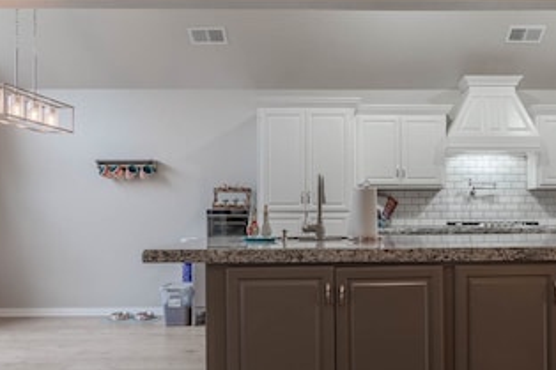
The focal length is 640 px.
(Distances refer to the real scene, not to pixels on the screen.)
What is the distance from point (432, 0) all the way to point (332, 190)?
3398 mm

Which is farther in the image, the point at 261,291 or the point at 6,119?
the point at 6,119

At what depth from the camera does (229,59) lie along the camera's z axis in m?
6.88

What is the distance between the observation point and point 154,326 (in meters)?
6.59

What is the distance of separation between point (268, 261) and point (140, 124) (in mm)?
4692

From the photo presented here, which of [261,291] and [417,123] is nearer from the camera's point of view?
[261,291]

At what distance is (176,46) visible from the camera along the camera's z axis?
678 cm

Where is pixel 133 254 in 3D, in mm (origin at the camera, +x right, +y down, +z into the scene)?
(-1579, 775, 7327)

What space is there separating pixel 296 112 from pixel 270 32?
84cm

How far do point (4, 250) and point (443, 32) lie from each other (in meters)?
5.32

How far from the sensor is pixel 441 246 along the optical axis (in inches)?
119

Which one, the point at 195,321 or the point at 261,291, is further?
the point at 195,321

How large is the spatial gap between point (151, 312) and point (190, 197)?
1332mm

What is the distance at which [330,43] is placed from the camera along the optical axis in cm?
657

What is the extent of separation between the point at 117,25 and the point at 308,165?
2.34 metres

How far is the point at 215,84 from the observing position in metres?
7.20

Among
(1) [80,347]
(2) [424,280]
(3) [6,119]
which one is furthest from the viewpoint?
(1) [80,347]

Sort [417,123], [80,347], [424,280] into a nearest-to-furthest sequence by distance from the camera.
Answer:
[424,280] < [80,347] < [417,123]

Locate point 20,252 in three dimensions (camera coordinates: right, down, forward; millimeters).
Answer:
(-2816, 753, 7442)

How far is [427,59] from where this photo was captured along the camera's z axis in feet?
21.7

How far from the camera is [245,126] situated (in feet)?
23.8

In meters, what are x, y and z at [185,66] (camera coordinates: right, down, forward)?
(-0.97, -1.26, 7.01)

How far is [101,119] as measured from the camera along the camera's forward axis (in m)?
7.40
